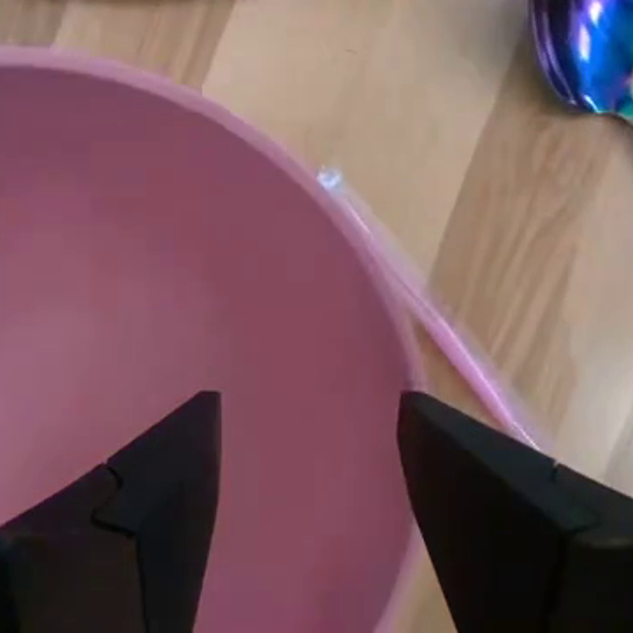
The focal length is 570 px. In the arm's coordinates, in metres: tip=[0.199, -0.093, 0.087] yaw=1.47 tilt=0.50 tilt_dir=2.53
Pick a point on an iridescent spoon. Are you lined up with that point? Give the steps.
Iridescent spoon: at (584, 29)
Where the gripper would land: (243, 403)
Offset right in the image: about 0.094 m
Offset up in the image: about 0.108 m
Image right, in the arm's axes = (cos(yaw), sin(yaw)) = (cos(1.47), sin(1.47)) = (0.101, 0.995)
Image up, in the arm's axes = (-sin(yaw), cos(yaw)) = (-0.995, 0.101)
Move = offset right * image right + offset up * image up = 0.094 * (0.101, 0.995) + 0.108 * (-0.995, 0.101) = (-0.098, 0.104) m
Goal = tip + move = (0.199, -0.093) + (-0.098, 0.104) = (0.101, 0.011) m
Distance to move = sqrt((-0.098)^2 + 0.104^2) = 0.143 m
Lined up (within 0.02 m)? 0.143 >= 0.02, so no
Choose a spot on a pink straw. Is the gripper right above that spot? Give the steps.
Pink straw: at (479, 375)
Where the gripper would land: (243, 403)
Offset right in the image: about 0.077 m
Offset up in the image: about 0.008 m
Image right, in the arm's axes = (cos(yaw), sin(yaw)) = (cos(1.47), sin(1.47)) = (0.101, 0.995)
Image up, in the arm's axes = (-sin(yaw), cos(yaw)) = (-0.995, 0.101)
Move = offset right * image right + offset up * image up = 0.077 * (0.101, 0.995) + 0.008 * (-0.995, 0.101) = (0.000, 0.077) m
Goal = tip + move = (0.199, -0.093) + (0.000, 0.077) = (0.199, -0.016) m
Distance to move = sqrt(0.000^2 + 0.077^2) = 0.077 m
Lined up (within 0.02 m)? 0.077 >= 0.02, so no
